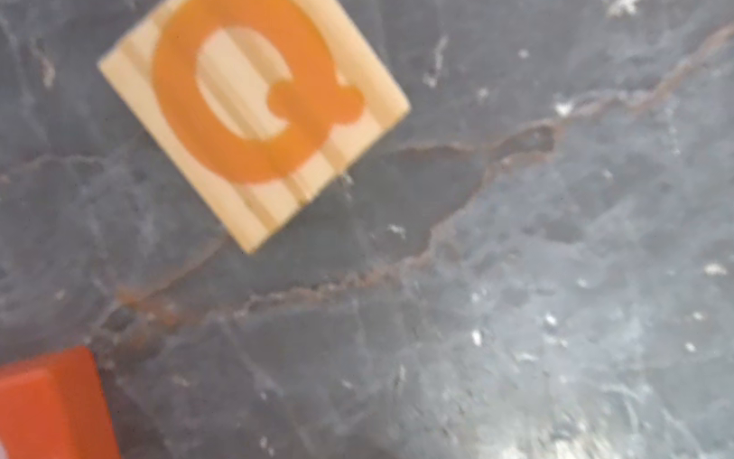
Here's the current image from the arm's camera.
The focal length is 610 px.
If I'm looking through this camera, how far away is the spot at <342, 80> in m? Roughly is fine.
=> 0.08m
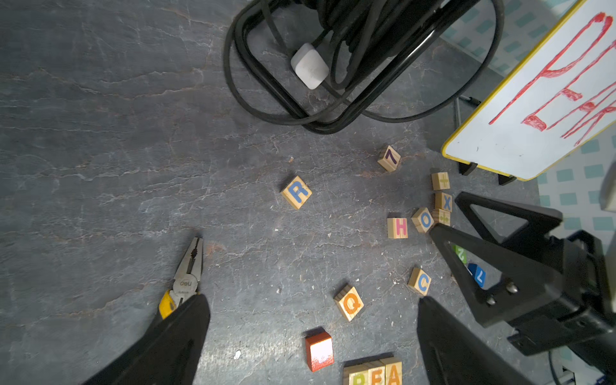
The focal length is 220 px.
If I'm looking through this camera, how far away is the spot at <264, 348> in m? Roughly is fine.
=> 0.25m
